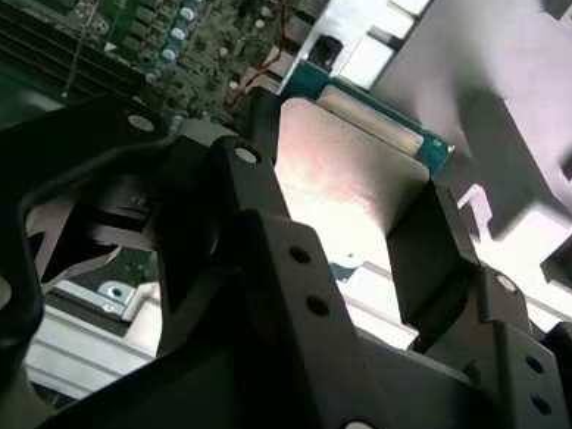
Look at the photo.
Operator: Could you estimate how far the point at (355, 296) is from the camera? I need it in cm.
Robot: 48.0
Operator: Check which of the point at (547, 224) and the point at (456, 140) is farther from the camera.
Robot: point at (456, 140)
Operator: the depth at the point at (186, 382)? I need it in cm.
Robot: 7.2
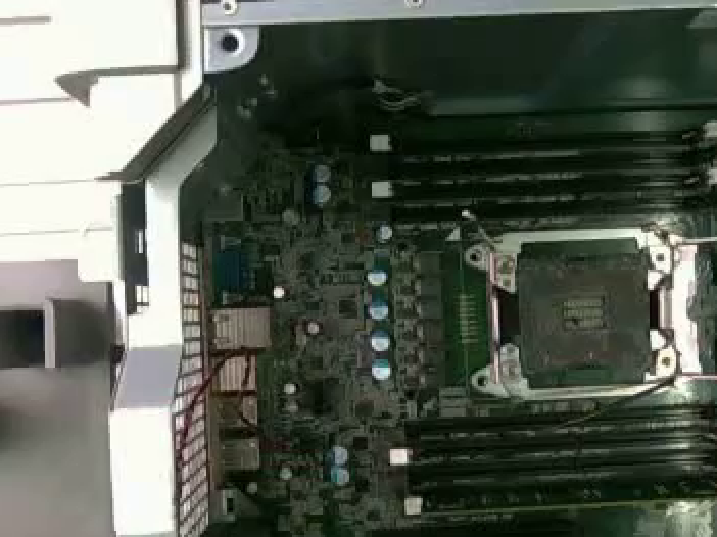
Operator: Could you estimate how far the point at (107, 323) is from the camera? I need it in cm.
Robot: 38.0
Operator: Check which of the point at (425, 7) and the point at (376, 456) is farther from the camera.
Robot: point at (376, 456)
Operator: the depth at the point at (270, 480)? I need it in cm.
Robot: 35.7
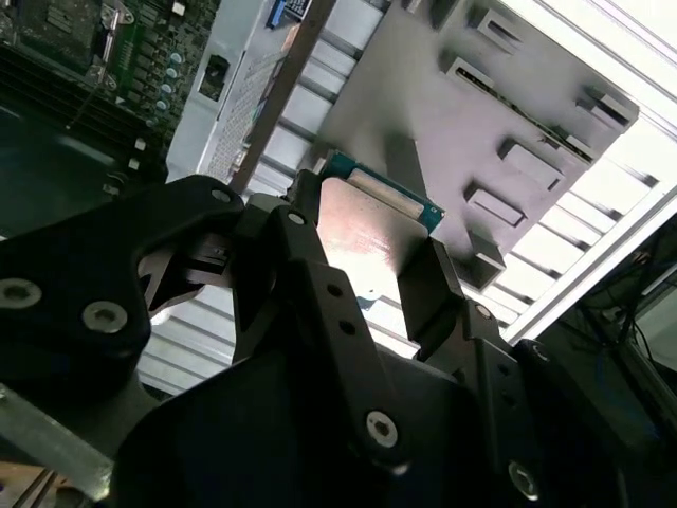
Operator: Could you estimate how far the point at (440, 396) is from the camera? I need it in cm.
Robot: 8.6
Operator: Check which of the point at (419, 241) and the point at (499, 420) is farther from the camera.
Robot: point at (419, 241)
Operator: the depth at the point at (625, 71)? I need it in cm.
Robot: 32.8
